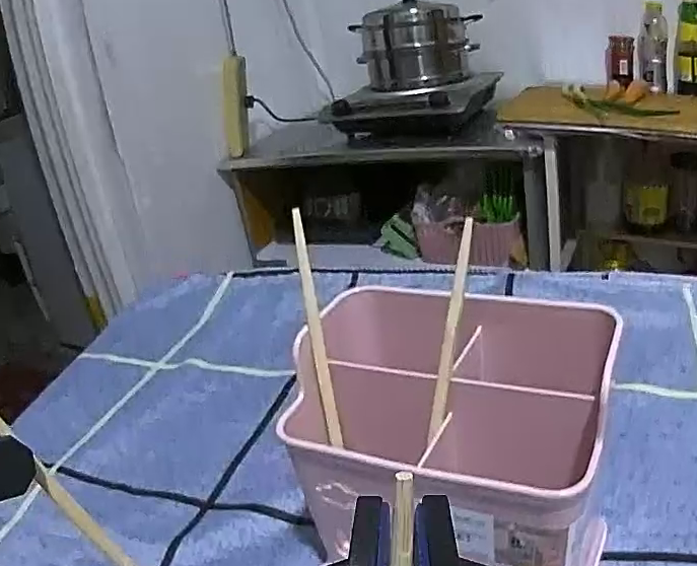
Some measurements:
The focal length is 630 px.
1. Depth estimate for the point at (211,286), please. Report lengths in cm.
70.7 centimeters.
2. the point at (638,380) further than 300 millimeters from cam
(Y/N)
Y.
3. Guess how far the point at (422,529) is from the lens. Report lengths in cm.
10.1 centimeters.
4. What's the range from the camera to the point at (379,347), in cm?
34.1 centimeters.
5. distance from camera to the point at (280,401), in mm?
492 millimeters.
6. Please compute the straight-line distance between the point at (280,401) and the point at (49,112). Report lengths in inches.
39.6 inches.
